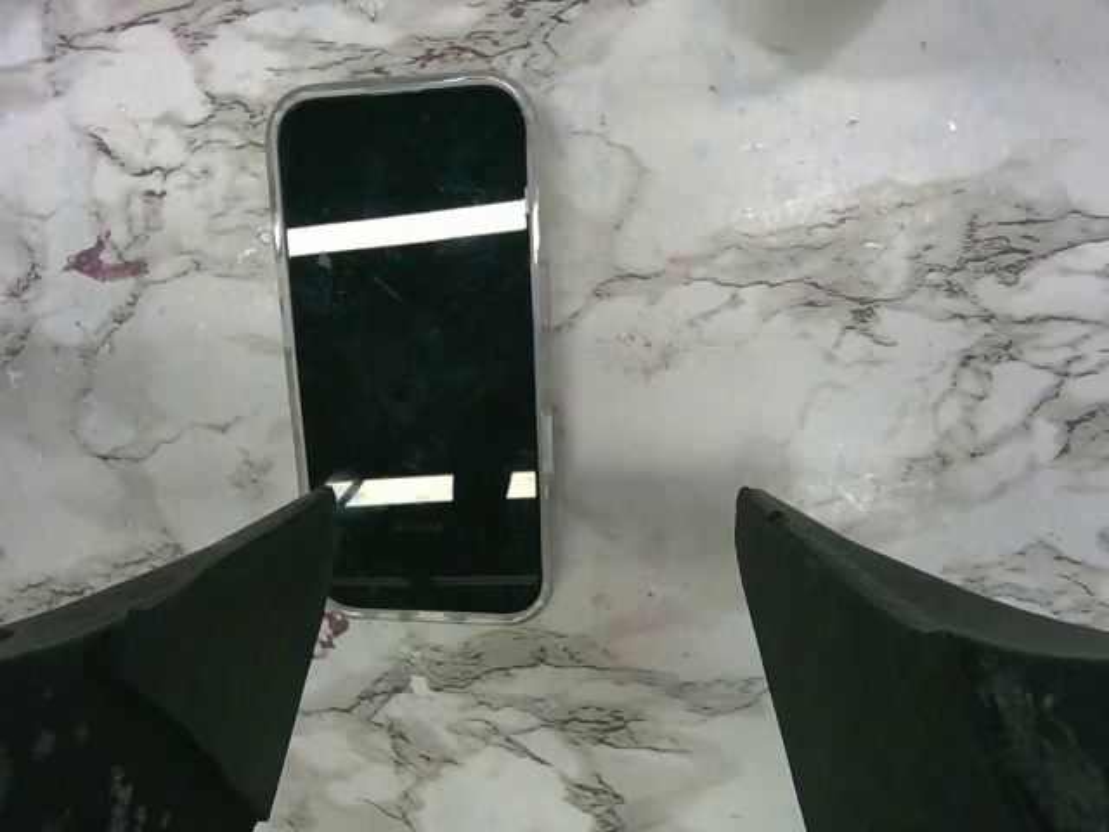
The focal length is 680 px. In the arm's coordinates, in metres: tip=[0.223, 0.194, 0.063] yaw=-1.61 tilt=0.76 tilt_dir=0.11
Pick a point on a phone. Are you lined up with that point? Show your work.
Phone: at (406, 198)
Where the gripper would land if lowered straight down: (566, 467)
Gap right in the image: about -0.040 m
Gap up in the image: about 0.076 m
Image right, in the arm's axes = (cos(yaw), sin(yaw)) = (cos(-1.61), sin(-1.61)) = (-0.039, -0.999)
Image up, in the arm's axes = (-sin(yaw), cos(yaw)) = (0.999, -0.039)
Move = gap right * image right + gap up * image up = -0.040 * (-0.039, -0.999) + 0.076 * (0.999, -0.039) = (0.077, 0.037) m
Target = tip + move = (0.223, 0.194) + (0.077, 0.037) = (0.300, 0.231) m
Distance to move = sqrt(0.077^2 + 0.037^2) = 0.085 m
Lined up (within 0.02 m)? 0.085 >= 0.02, so no
